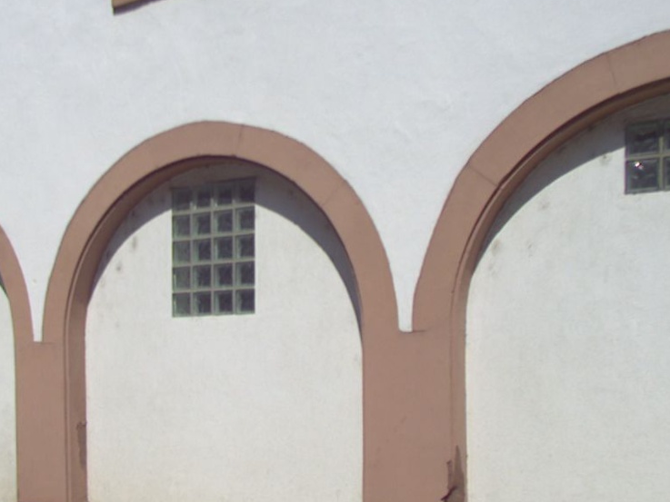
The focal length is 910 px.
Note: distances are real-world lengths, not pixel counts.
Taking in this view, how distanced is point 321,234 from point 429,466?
1789 millimetres

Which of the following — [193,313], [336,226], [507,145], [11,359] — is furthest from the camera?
[11,359]

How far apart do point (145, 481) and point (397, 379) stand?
95.3 inches

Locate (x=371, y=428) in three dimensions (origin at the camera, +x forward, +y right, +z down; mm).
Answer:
(6073, 241, 1157)

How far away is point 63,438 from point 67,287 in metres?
1.24

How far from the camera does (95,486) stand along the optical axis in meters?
7.35

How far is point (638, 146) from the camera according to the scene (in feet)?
19.0

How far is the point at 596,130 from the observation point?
586 cm

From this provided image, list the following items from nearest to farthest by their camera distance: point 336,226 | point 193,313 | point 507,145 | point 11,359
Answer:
1. point 507,145
2. point 336,226
3. point 193,313
4. point 11,359

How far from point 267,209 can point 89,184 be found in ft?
5.28

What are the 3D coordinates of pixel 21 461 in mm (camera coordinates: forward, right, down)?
(7465, -2712, 1766)

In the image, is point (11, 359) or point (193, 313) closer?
point (193, 313)

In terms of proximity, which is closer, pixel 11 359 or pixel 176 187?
pixel 176 187

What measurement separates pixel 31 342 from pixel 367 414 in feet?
10.2

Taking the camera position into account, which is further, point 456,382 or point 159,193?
point 159,193

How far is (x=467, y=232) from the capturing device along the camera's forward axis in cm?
592

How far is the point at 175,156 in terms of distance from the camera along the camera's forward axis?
6.99m

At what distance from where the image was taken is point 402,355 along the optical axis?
6017mm

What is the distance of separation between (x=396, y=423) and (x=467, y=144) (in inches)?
70.4

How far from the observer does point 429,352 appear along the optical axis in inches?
234

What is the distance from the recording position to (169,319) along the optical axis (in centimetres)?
717

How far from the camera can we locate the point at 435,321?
5951 mm

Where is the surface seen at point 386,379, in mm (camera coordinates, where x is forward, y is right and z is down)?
(6067, 334, 834)
